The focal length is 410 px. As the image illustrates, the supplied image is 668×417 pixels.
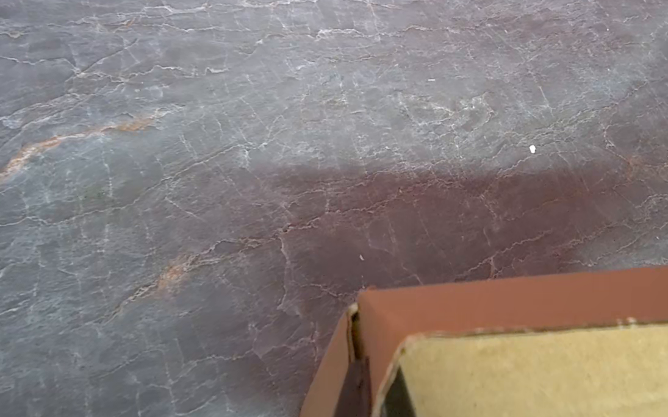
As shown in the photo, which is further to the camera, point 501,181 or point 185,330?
point 501,181

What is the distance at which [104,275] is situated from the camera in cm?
24.1

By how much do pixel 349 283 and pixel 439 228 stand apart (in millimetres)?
72

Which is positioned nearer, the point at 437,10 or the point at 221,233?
the point at 221,233

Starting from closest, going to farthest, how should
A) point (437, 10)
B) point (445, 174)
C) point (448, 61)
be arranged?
point (445, 174), point (448, 61), point (437, 10)

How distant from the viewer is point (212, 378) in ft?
0.753

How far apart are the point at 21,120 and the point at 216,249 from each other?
5.70 inches

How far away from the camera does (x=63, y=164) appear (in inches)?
10.33

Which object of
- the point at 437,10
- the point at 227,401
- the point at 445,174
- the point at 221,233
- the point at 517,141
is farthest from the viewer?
the point at 437,10

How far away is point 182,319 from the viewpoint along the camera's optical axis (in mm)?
238

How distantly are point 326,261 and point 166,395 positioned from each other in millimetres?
101

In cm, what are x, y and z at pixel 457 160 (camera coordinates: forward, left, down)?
(30.5, -9.5, -3.5)

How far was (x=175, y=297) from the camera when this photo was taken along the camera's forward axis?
0.242m

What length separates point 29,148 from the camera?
0.263 metres

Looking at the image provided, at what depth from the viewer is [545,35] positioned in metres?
0.382

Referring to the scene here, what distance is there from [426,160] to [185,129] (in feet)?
0.557

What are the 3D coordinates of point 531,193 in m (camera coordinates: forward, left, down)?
(0.303, -0.151, -0.011)

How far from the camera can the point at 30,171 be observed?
0.258m

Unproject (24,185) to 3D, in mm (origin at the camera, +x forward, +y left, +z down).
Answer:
(254, 175, -14)

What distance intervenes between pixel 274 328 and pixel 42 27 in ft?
0.842

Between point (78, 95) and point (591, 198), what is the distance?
37.6cm

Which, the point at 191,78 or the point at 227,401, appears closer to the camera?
the point at 227,401

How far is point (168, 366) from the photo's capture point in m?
0.229
